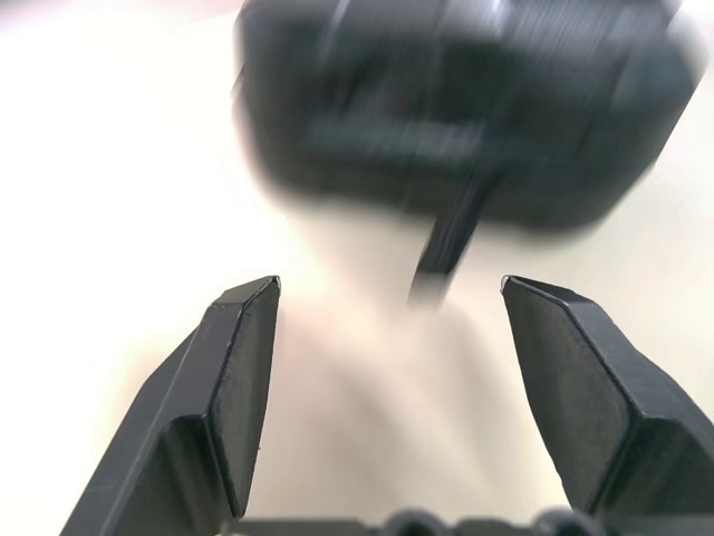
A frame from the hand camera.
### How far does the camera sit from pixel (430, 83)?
~0.115m

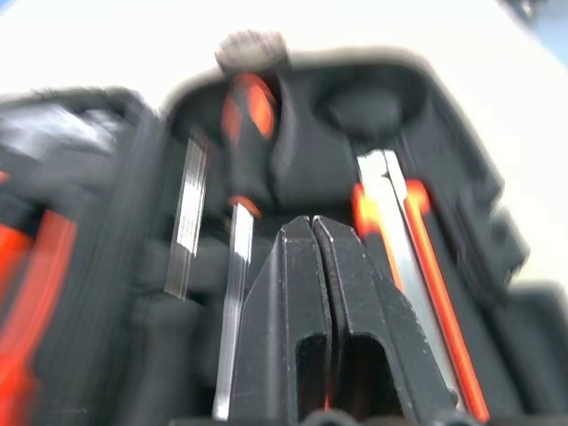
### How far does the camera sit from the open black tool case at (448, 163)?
~0.148m

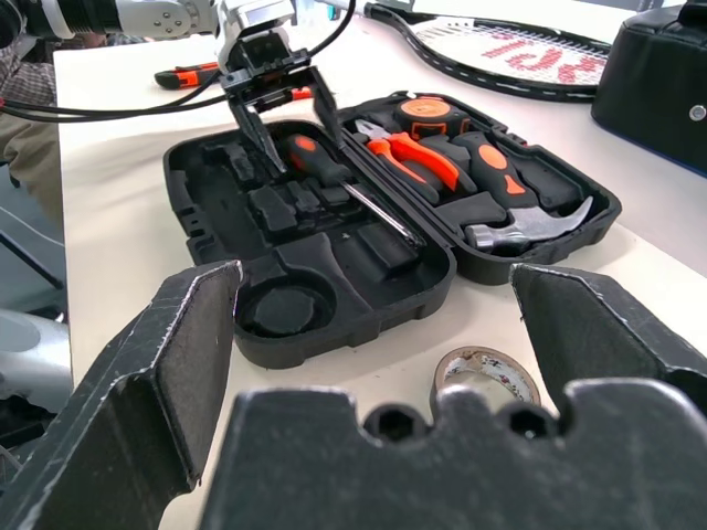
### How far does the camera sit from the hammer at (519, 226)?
~0.301m

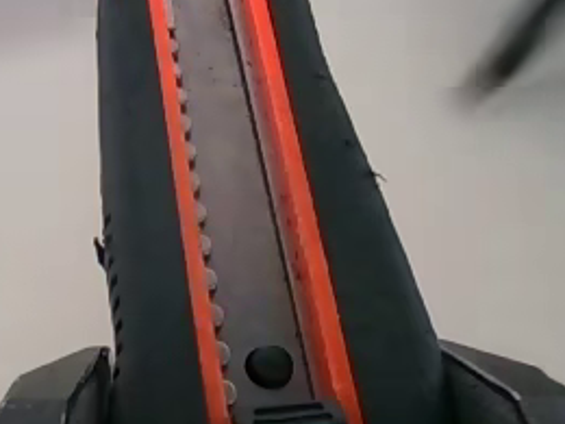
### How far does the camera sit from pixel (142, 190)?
~0.101m

